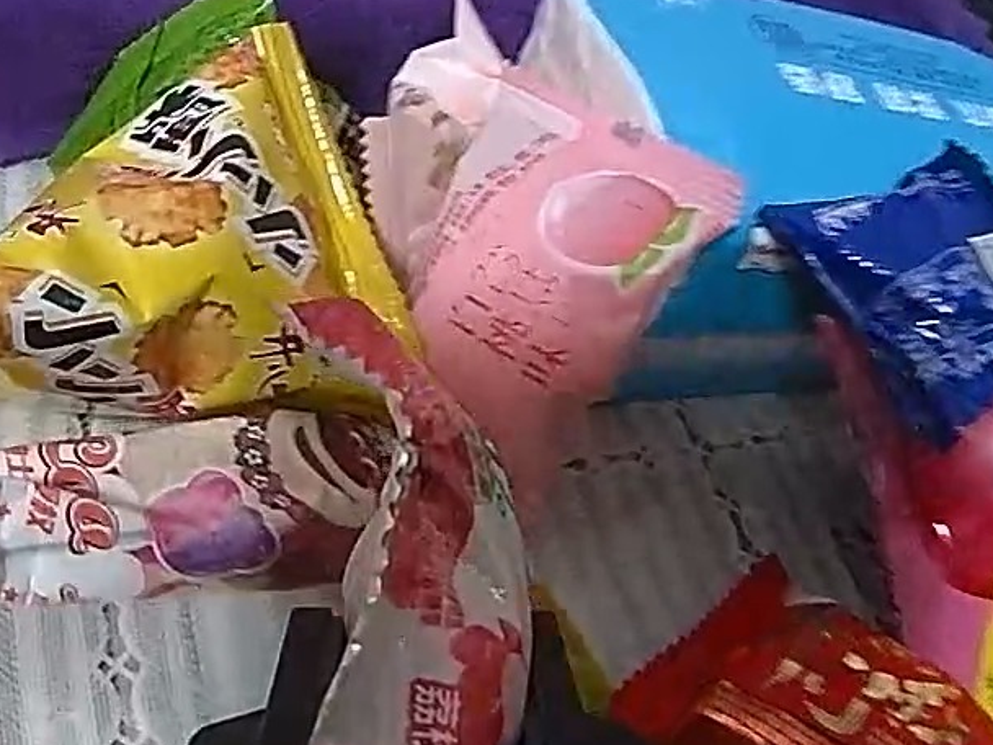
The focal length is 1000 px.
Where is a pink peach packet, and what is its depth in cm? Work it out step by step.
Position in the image: (567, 227)
Edges: (427, 242), (634, 343)
Size in the image = sqrt((634 - 427)**2 + (343 - 242)**2) = 230 px
Physical size ~ 3.9 cm
Distance from the camera = focal length * physical size / size in the image = 1000 * 3.9 / 230 = 17.0 cm
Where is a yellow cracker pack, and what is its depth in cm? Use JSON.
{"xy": [151, 286], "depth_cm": 13.1}
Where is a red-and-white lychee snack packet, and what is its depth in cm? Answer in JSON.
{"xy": [414, 744], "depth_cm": 8.7}
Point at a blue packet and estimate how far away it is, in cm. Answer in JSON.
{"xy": [930, 272], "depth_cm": 15.8}
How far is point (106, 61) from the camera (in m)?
0.202
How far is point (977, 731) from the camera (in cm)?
14.4
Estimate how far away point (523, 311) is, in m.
0.164
